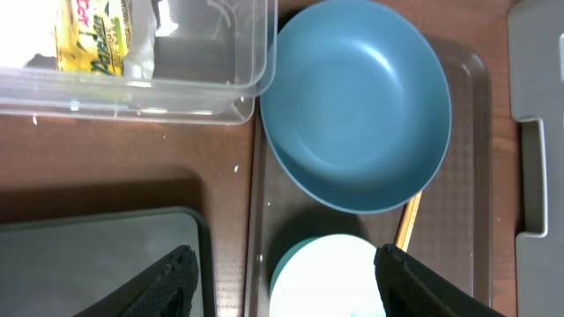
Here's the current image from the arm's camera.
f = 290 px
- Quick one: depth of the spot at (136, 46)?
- 21.8 centimetres.
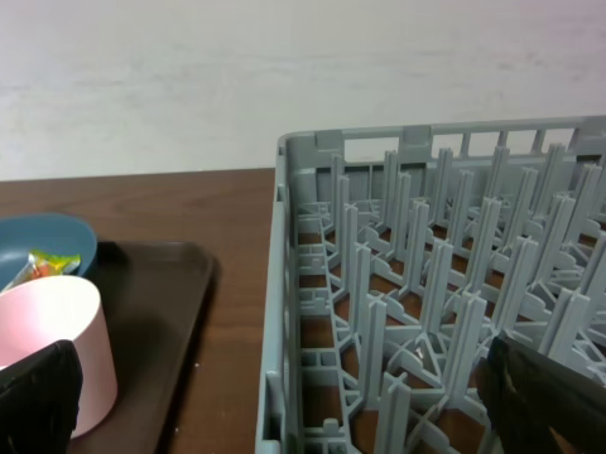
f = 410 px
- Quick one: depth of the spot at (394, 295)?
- 33.8 centimetres.
